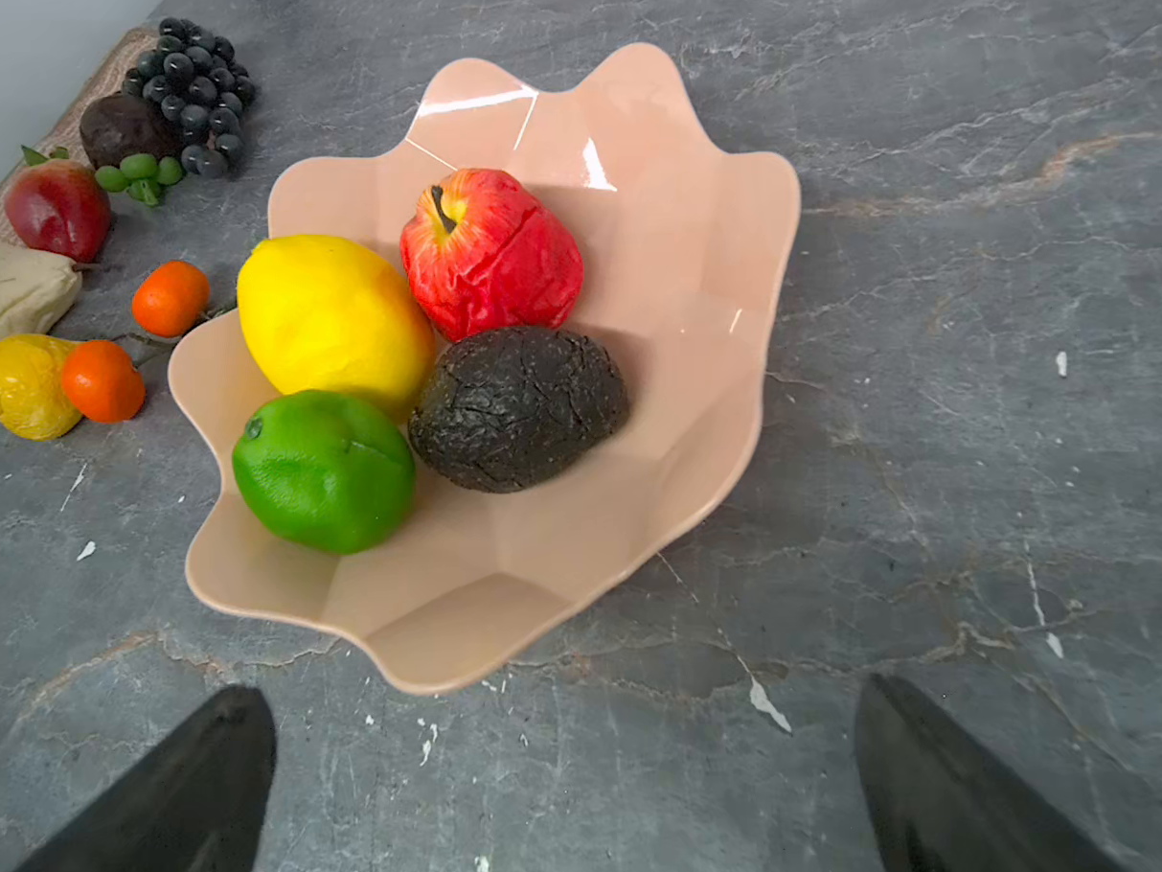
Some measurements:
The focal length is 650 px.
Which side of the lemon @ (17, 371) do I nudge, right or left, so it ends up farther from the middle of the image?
Right
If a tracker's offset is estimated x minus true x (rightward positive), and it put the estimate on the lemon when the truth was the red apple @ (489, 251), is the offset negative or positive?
Negative
